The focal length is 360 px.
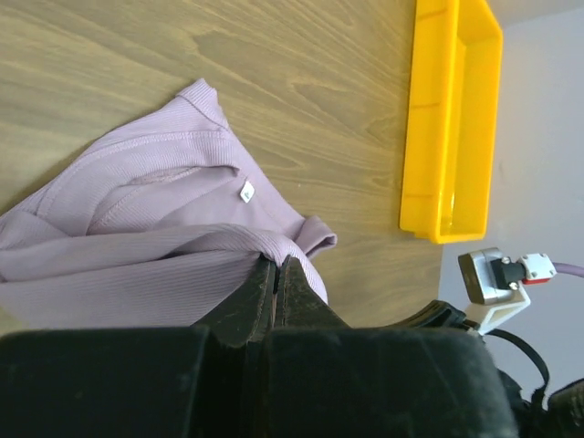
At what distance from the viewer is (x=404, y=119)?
0.51 meters

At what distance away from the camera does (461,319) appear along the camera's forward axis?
27.0 centimetres

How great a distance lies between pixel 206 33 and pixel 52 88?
115mm

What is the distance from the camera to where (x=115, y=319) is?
0.598 ft

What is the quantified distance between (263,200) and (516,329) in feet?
1.87

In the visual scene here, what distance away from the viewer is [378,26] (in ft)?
1.42

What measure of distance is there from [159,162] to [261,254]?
120 mm

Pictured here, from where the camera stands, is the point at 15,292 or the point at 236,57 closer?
the point at 15,292

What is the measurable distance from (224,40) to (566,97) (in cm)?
59.3

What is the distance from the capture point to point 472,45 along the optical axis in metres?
0.65

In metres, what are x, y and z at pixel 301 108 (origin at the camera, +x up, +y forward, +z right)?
(0.111, 0.342, 0.007)

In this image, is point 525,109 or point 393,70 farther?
point 525,109

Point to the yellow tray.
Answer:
[452,119]

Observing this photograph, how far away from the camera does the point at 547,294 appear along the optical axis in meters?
0.60

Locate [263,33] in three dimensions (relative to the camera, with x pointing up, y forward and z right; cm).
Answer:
(16.1, 29.8, -2.6)

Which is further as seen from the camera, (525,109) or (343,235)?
(525,109)

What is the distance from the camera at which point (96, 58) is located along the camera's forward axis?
206mm

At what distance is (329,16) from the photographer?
36.2 cm
